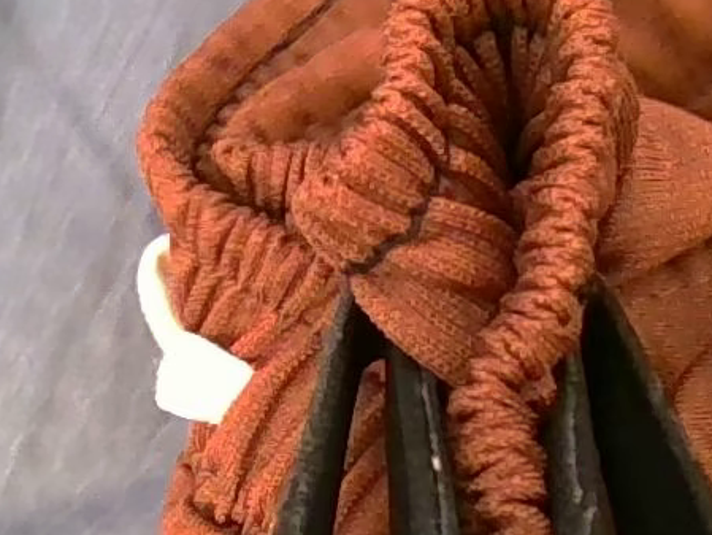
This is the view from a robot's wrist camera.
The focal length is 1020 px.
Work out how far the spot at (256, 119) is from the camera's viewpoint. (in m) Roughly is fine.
0.16 m
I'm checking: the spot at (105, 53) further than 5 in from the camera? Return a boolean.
true
